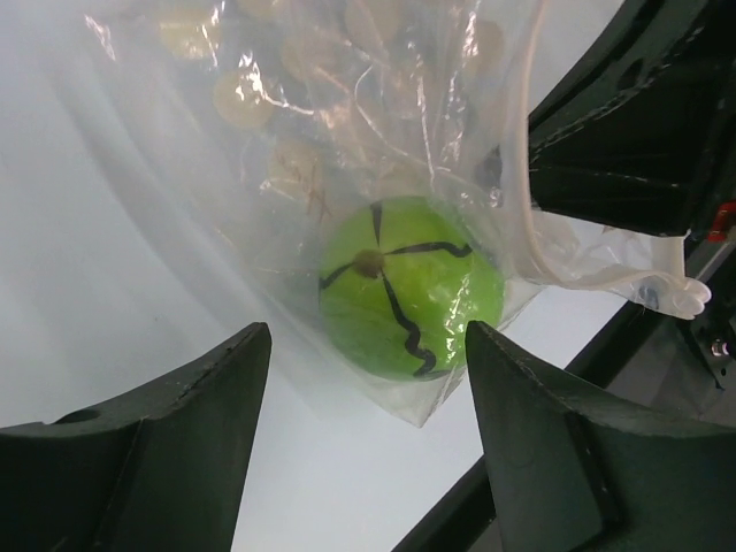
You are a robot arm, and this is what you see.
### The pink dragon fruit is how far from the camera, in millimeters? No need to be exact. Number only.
can't see any pink dragon fruit

